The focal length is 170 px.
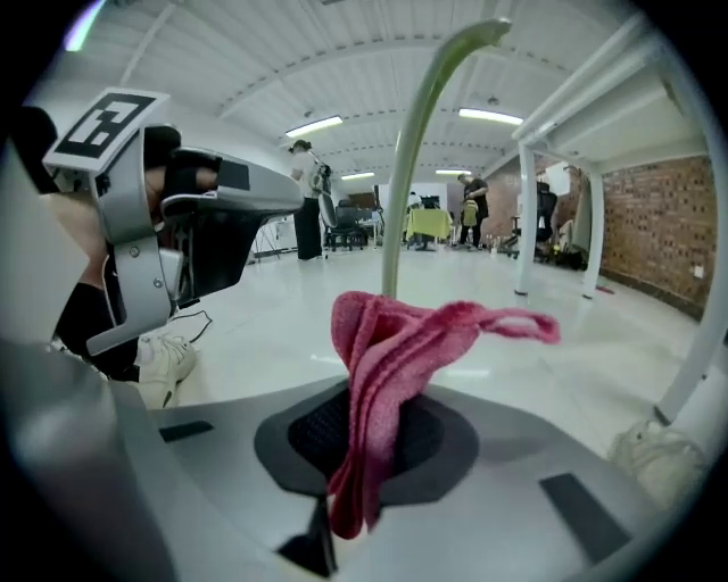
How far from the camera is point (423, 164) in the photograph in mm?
4794

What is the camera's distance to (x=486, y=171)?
163.67 inches

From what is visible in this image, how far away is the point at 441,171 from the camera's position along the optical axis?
15.401 ft

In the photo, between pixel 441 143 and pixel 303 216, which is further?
pixel 441 143

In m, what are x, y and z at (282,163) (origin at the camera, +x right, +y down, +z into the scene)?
(-2.151, -3.208, 3.417)

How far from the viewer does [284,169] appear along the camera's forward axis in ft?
11.592

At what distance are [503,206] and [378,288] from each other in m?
4.961

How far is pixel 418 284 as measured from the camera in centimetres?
88.1

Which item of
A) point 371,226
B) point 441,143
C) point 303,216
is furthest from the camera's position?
point 371,226

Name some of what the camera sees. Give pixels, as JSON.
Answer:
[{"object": "folded pink terry cloth", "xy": [393, 351]}, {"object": "pale green plastic toilet brush", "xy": [411, 148]}, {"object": "glossy white floor", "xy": [570, 340]}, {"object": "white sneaker", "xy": [159, 360]}]

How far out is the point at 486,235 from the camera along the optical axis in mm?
4640

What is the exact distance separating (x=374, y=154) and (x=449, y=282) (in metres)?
5.302

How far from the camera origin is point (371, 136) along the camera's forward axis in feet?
11.173

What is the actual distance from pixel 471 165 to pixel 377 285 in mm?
6283

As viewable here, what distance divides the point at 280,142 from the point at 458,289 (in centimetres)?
492.5

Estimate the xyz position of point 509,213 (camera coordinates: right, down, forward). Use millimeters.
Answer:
(3462, -1951, 3334)

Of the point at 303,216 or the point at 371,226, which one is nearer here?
the point at 303,216

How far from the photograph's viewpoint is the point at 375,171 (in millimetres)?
5337
